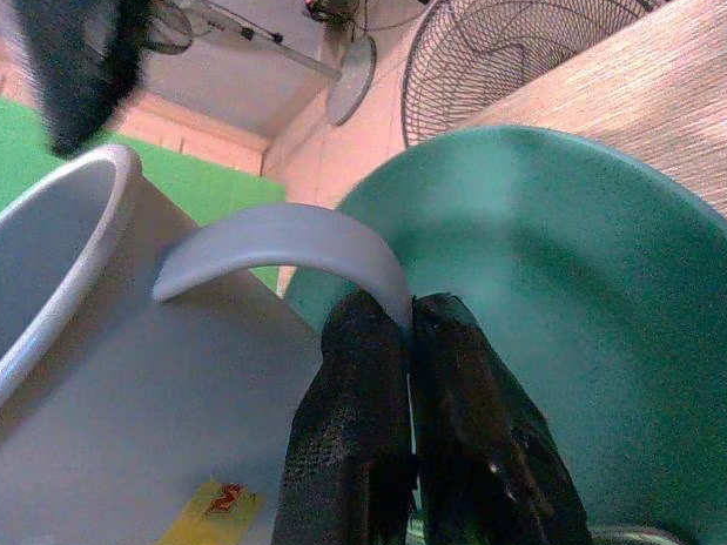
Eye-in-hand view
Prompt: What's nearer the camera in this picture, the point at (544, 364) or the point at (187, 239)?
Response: The point at (187, 239)

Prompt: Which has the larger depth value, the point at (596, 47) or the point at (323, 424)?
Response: The point at (596, 47)

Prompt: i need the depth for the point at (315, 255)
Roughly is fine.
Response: Approximately 0.08 metres

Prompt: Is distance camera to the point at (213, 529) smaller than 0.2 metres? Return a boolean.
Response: True

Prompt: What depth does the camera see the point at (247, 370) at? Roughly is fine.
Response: Approximately 0.09 metres

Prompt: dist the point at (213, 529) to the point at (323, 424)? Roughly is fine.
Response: Approximately 0.05 metres

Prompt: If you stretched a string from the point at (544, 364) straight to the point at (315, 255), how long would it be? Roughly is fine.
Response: Approximately 0.09 metres

